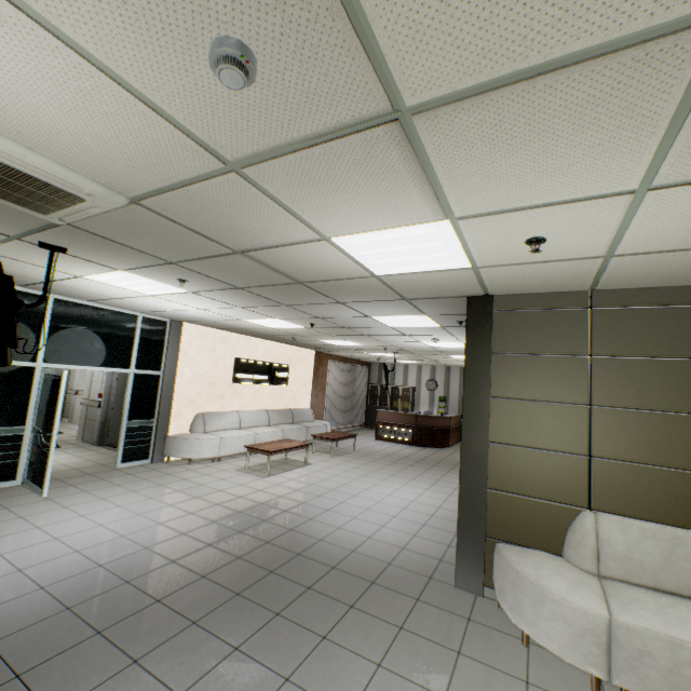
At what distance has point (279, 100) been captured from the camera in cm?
146

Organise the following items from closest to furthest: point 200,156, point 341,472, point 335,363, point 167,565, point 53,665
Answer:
point 200,156 < point 53,665 < point 167,565 < point 341,472 < point 335,363

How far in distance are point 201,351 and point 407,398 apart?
34.6 feet

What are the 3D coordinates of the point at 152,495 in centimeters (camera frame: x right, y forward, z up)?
(-326, 584, -253)

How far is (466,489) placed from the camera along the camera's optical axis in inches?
153

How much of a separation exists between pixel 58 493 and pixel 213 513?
261cm

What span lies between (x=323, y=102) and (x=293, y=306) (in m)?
4.18

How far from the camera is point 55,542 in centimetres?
407

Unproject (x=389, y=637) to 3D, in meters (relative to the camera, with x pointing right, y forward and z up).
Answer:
(0.38, 2.96, -2.51)

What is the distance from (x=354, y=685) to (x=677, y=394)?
3644mm

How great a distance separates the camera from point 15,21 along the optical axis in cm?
120

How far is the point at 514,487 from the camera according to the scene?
3689mm

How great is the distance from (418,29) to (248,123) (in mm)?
837

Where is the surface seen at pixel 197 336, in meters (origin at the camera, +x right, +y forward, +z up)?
(-3.76, 8.74, 0.23)

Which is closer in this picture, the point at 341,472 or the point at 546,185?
the point at 546,185

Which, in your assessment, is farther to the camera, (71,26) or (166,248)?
(166,248)

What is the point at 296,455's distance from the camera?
32.1 feet

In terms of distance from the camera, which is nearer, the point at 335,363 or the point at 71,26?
the point at 71,26

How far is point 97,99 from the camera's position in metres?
1.53

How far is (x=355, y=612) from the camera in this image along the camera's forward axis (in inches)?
128

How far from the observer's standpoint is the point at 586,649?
2.59 m

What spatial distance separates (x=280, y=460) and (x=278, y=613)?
235 inches

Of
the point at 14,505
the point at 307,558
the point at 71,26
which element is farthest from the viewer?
the point at 14,505
